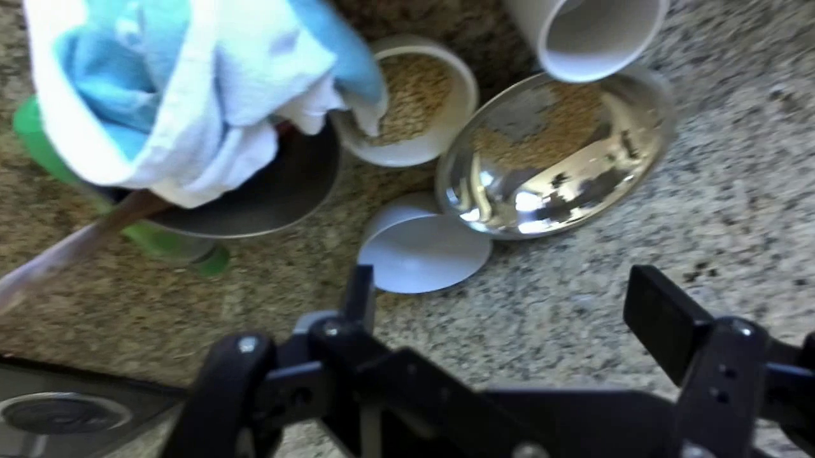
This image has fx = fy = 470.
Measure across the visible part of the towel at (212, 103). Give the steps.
Physical size ≈ 21.1 cm
Edge pixels: (41, 103), (381, 103)
Size in pixels = 381 − 41 = 340 px
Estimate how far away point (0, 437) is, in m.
1.005
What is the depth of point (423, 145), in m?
0.475
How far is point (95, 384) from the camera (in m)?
0.874
